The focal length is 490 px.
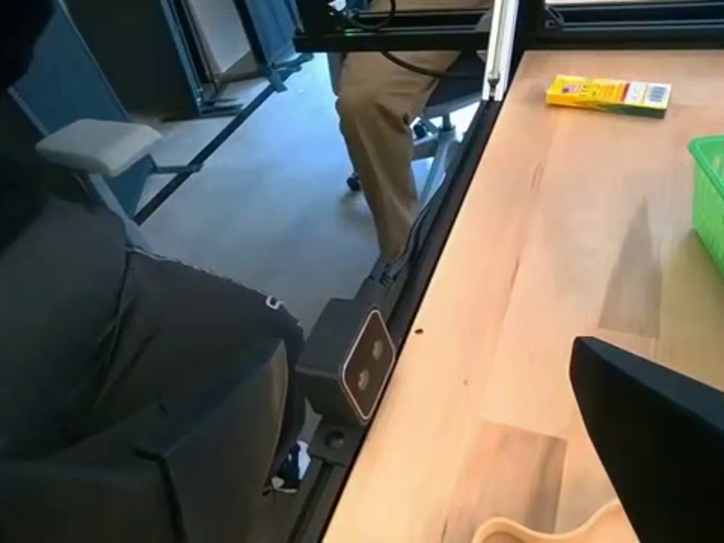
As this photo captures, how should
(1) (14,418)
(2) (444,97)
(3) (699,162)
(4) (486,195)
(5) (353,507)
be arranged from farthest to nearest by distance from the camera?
1. (2) (444,97)
2. (1) (14,418)
3. (4) (486,195)
4. (3) (699,162)
5. (5) (353,507)

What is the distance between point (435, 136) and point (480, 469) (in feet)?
5.540

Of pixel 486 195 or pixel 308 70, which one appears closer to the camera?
pixel 486 195

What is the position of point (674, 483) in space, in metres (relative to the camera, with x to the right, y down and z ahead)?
(0.048, 0.033, 0.072)

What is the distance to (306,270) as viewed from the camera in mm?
1581

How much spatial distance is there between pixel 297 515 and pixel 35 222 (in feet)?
1.581

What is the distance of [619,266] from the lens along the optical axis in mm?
287

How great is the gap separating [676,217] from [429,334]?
181mm

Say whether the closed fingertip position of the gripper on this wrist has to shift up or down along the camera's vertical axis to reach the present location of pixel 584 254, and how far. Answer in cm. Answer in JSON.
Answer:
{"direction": "up", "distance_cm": 2.9}

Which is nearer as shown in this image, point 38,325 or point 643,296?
point 643,296

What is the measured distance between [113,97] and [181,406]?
228.6cm

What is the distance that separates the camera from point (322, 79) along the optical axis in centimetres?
260.0

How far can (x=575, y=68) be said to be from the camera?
46.1cm

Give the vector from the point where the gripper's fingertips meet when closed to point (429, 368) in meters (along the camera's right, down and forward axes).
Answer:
(0.020, 0.035, 0.158)

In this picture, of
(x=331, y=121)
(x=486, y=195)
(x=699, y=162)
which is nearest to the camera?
(x=699, y=162)

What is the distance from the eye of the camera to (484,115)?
434 millimetres

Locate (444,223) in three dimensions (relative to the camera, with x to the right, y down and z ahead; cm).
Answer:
(5.9, -3.4, 34.4)

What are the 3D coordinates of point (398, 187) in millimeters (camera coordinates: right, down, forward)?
(89, -197, 1149)

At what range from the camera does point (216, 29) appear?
2.708 metres

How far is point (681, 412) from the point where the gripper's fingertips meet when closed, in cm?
4.9

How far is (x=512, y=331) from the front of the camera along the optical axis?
0.272 meters

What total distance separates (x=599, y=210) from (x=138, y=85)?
276.5cm

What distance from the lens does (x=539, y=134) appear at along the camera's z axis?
0.397 m

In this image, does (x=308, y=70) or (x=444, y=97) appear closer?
(x=444, y=97)

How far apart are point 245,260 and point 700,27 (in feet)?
4.744

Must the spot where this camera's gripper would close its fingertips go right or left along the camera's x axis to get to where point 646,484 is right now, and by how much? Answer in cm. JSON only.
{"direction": "right", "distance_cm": 3.0}

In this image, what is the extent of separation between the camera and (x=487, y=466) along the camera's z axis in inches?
8.79
